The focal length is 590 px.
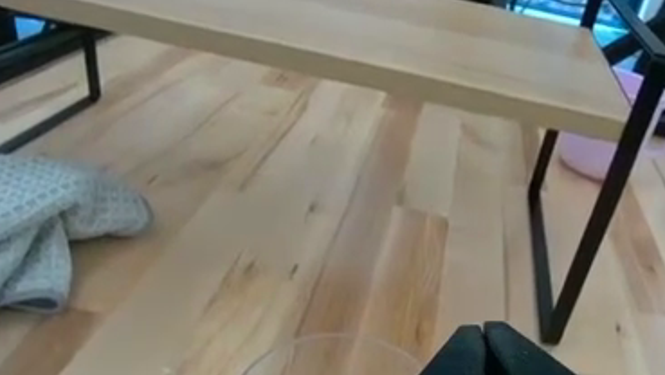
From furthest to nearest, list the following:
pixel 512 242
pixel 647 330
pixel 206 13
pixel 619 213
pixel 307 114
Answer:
pixel 307 114, pixel 619 213, pixel 512 242, pixel 647 330, pixel 206 13

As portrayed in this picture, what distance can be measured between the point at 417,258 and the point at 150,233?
0.579 feet

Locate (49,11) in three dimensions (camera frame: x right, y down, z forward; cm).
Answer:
(-13.3, -8.3, 31.3)

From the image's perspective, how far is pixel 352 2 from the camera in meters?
0.388

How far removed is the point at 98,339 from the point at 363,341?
137 mm

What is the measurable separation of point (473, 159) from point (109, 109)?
33.0cm

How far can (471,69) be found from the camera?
0.300m

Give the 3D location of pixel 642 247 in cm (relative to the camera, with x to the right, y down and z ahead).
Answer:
(25.6, 4.9, 44.9)

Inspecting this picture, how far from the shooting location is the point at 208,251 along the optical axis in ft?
1.275

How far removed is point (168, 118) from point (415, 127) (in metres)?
0.235

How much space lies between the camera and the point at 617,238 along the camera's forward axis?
45.9 centimetres

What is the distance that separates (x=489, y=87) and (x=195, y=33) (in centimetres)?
14.3

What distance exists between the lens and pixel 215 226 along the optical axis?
414 mm

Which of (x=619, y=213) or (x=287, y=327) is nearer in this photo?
(x=287, y=327)

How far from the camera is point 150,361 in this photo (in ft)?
0.994

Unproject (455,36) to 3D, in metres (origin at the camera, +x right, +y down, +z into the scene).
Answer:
(0.074, -0.089, 0.351)

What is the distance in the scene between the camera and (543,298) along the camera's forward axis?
0.373 meters

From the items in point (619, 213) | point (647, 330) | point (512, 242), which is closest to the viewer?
point (647, 330)

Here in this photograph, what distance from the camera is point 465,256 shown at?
0.412 meters

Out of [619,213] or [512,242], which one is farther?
[619,213]

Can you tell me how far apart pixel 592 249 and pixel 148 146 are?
0.355 meters

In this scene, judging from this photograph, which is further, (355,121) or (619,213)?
(355,121)

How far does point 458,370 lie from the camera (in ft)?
0.258
